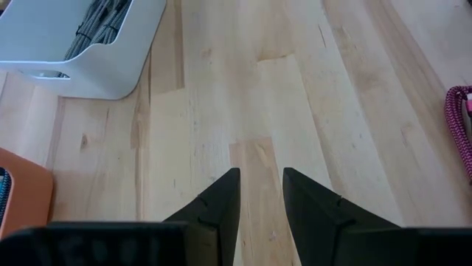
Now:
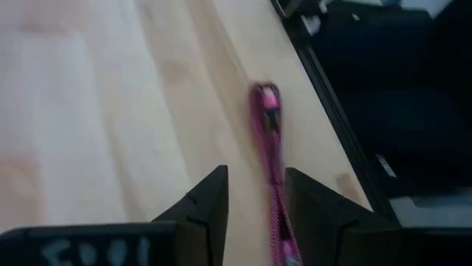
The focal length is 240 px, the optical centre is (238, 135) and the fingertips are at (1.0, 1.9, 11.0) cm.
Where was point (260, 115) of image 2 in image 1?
[461, 119]
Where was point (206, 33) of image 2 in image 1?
[394, 44]
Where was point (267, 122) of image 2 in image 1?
[469, 125]
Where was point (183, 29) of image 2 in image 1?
[372, 43]
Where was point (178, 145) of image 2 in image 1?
[373, 142]
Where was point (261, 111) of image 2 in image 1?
[462, 114]
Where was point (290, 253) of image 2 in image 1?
out of view
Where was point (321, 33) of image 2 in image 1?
out of view
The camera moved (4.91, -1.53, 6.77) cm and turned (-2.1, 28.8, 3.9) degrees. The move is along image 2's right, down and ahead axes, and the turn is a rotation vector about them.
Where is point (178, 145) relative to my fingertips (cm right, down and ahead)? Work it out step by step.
In image 1: (373, 142)
Lens distortion: small
With the camera's turn undone = (373, 142) rotated by (2.1, -28.8, -3.9) degrees = (240, 129)
Disparity in x = 240 − 178 = 62 px
Pixels from centre = 240 − 238 = 2 px
Depth = (focal length × move right − pixels from centre × move ahead) / disparity = (240 × 4.91 − 2 × 6.77) / 62 = (1178.4 − 13.54) / 62 = 1164.86 / 62 = 18.8 cm
Right of the camera = (x − centre x) × depth / focal length = (178 − 238) × 18.8 / 240 = -4.7 cm
Down from the camera = (y − centre y) × depth / focal length = (145 − 135) × 18.8 / 240 = 0.8 cm
Offset = (right, down, depth) − fingertips = (-4.7, 0.8, 18.8) − (1.0, 1.9, 11.0) = (-5.7, -1.1, 7.8) cm
Between the fingers? no
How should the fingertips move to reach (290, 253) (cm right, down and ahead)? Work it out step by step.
In image 1: out of view, so can't triangulate
Depth ≈ 17.0 cm
Right of the camera = (x − centre x) × depth / focal length = (290 − 238) × 17.0 / 240 = 3.7 cm
Down from the camera = (y − centre y) × depth / focal length = (253 − 135) × 17.0 / 240 = 8.4 cm
Offset = (right, down, depth) − fingertips = (3.7, 8.4, 17.0) − (1.0, 1.9, 11.0) = (2.7, 6.5, 6.0) cm
Between the fingers? no
